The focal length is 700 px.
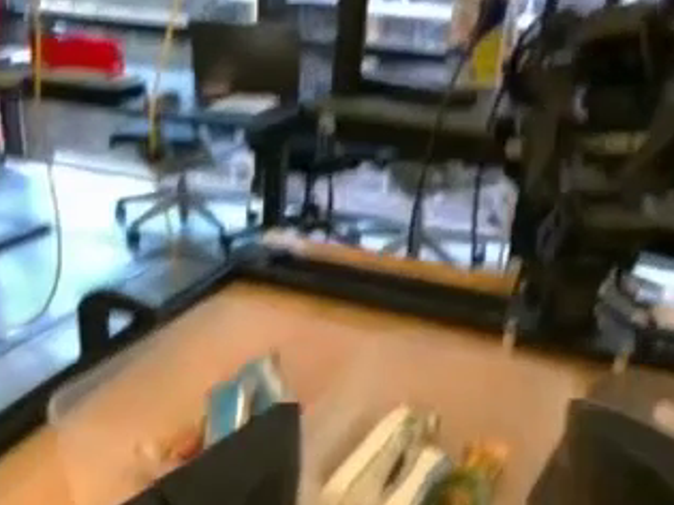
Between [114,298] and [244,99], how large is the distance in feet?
5.352

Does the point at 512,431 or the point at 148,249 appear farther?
the point at 148,249

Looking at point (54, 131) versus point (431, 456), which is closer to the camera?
point (431, 456)

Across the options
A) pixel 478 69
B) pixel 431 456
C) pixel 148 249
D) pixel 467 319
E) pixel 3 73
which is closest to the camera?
pixel 431 456

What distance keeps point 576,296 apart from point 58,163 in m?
3.197

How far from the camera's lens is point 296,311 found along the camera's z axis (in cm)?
71.3

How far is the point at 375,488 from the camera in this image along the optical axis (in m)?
0.436

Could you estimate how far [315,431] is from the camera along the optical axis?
0.514 metres

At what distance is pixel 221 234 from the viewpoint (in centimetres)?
300.7

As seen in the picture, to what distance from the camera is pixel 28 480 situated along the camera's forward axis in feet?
1.478

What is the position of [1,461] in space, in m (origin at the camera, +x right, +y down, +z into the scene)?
(-0.230, 0.143, 0.467)

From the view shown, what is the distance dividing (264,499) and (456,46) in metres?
1.311

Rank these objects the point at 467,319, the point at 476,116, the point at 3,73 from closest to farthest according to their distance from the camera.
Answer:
the point at 467,319
the point at 476,116
the point at 3,73

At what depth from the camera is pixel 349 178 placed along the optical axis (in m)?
2.964

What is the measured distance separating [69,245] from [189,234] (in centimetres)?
49.2

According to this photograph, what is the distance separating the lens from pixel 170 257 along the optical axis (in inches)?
110.96

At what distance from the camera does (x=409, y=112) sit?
3.426 ft

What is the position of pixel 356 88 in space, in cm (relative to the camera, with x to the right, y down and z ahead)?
(3.1, -25.5, 111.2)

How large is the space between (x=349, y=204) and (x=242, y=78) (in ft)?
3.051

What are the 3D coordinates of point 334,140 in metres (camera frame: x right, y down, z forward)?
(-0.003, -0.177, 1.123)

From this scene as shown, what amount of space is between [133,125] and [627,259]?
274.6 centimetres

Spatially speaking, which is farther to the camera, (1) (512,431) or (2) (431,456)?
(1) (512,431)

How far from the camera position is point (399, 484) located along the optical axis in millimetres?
433
